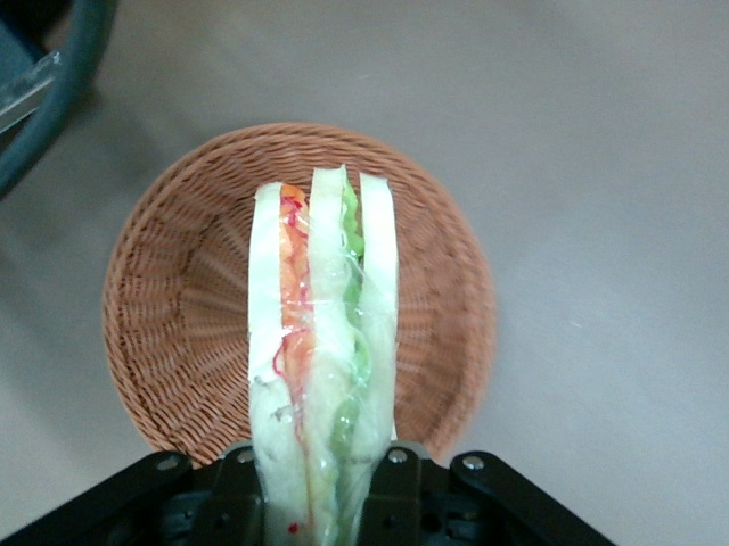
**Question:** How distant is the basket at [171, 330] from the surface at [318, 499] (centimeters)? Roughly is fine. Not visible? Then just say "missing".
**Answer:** 31

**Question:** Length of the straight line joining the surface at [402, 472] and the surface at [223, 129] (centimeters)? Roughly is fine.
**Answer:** 34

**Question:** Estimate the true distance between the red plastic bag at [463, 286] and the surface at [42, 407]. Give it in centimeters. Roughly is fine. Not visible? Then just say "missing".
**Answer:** missing

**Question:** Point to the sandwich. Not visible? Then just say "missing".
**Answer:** [321, 341]

